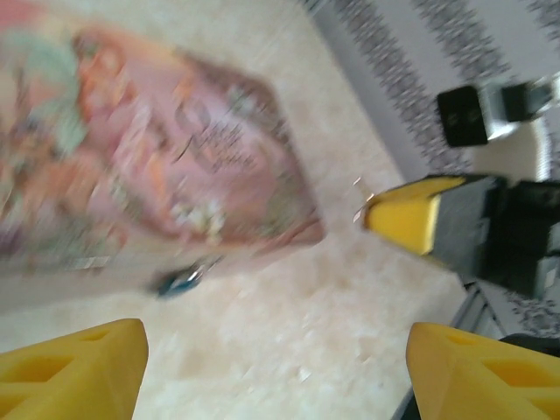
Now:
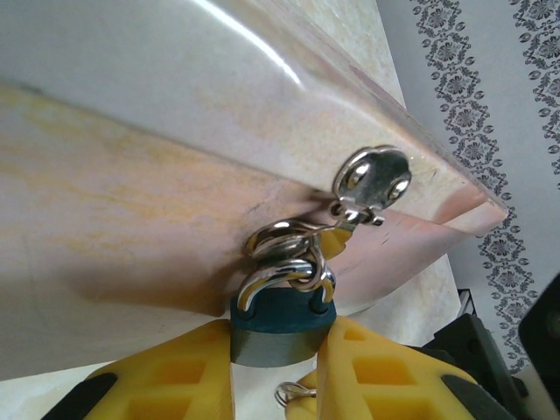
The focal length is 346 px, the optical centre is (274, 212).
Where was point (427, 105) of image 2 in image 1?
[396, 130]
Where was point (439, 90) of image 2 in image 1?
[403, 116]
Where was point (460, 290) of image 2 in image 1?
[467, 285]
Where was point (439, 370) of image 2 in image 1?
on the gripper
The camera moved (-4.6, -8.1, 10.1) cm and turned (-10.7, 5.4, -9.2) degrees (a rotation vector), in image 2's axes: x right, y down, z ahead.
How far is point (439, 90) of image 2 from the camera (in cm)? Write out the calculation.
Same point in image 1: (403, 116)
Lens distortion: small
Corrected for the turn = (403, 116) rotated by (10.7, -5.4, 9.2) degrees = (393, 67)
Parallax in x = 393 - 439 = -46 px
Pixels from centre = 393 - 274 = 119 px
Depth = (focal length × move right - pixels from centre × move ahead) / parallax = (346 × (-4.6) - 119 × 10.1) / (-46) = (-1591.6 - 1201.9) / (-46) = -2793.5 / (-46) = 60.7 cm
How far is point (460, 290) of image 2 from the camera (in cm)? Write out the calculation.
Same point in image 1: (467, 285)
Lens distortion: small
Corrected for the turn = (467, 285) rotated by (10.7, -5.4, 9.2) degrees = (414, 243)
Parallax in y = 243 - 290 = -47 px
Pixels from centre = 243 - 212 = 31 px
Depth = (focal length × move down - pixels from centre × move ahead) / parallax = (346 × (-8.1) - 31 × 10.1) / (-47) = (-2802.6 - 313.1) / (-47) = -3115.7 / (-47) = 66.3 cm
